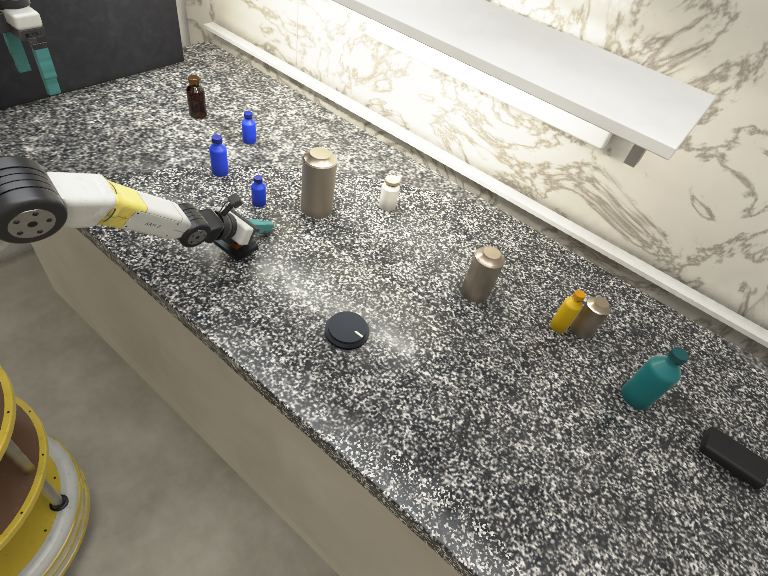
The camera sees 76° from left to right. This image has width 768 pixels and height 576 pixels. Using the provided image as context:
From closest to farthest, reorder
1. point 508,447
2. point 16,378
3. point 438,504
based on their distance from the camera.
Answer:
point 438,504 < point 508,447 < point 16,378

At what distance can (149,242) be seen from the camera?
48.34 inches

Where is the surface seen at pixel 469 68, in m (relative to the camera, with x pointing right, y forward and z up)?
(0.254, 1.452, 0.652)

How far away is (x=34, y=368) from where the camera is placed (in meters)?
1.905

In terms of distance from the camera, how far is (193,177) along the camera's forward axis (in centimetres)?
142.6

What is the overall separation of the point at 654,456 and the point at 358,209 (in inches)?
38.18

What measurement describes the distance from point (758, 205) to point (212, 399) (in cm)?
154.0

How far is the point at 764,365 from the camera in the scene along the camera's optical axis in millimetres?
1280

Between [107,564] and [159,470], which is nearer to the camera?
[107,564]

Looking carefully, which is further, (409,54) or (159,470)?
(159,470)

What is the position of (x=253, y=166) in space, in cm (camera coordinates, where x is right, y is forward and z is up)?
(-40.2, 150.8, 37.5)

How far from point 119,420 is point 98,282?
0.585 m

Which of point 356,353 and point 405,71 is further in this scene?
point 405,71

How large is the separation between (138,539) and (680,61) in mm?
2059

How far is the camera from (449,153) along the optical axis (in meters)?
1.725

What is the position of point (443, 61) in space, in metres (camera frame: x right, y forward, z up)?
(0.182, 1.493, 0.691)

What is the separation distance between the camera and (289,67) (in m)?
1.960

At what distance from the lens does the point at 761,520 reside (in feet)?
3.231

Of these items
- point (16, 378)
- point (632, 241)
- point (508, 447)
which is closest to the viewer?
point (508, 447)

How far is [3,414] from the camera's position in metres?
1.112

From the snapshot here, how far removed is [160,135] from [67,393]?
41.82 inches

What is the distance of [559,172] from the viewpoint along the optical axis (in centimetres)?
150.6

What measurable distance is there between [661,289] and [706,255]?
0.170 m
